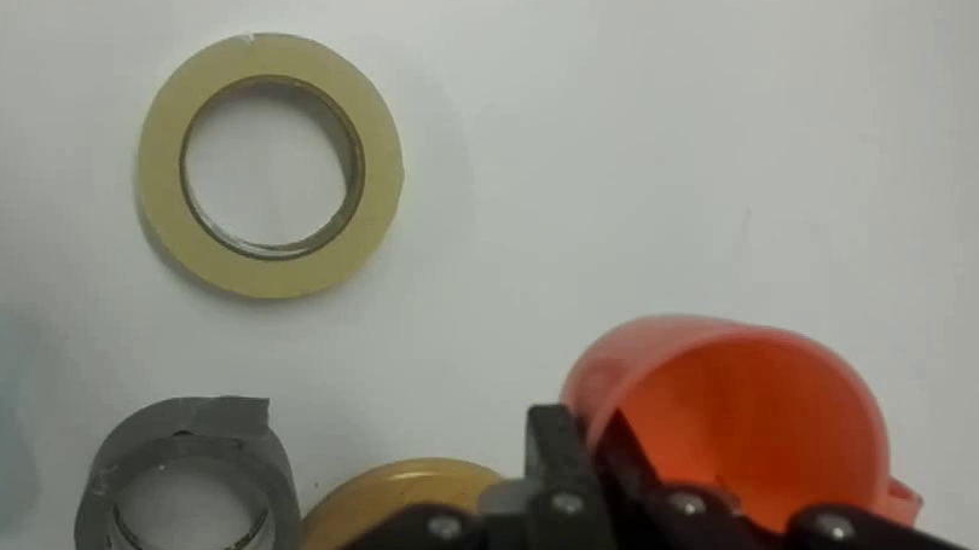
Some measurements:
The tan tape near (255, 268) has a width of 117mm.
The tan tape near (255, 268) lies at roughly 409mm from the camera.
